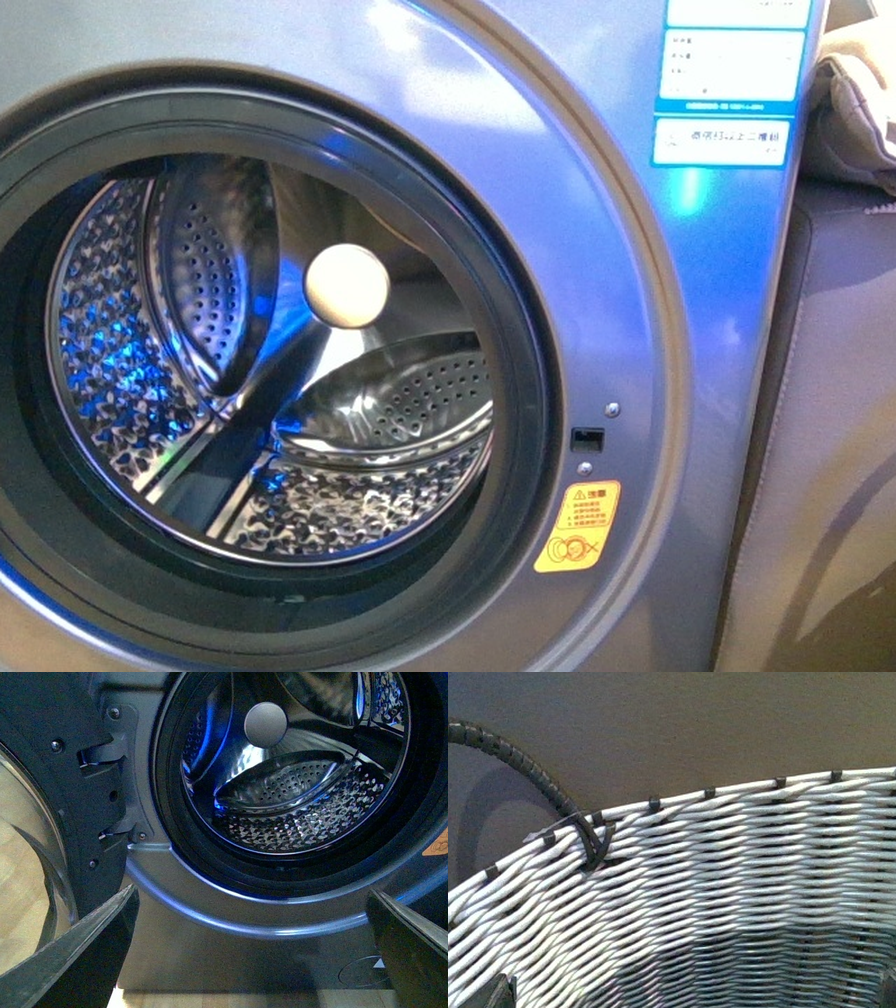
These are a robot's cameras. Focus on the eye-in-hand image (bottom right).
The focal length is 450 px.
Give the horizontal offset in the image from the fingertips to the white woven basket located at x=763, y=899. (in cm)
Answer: right 7.1
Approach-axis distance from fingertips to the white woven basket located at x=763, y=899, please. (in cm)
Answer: 19.1
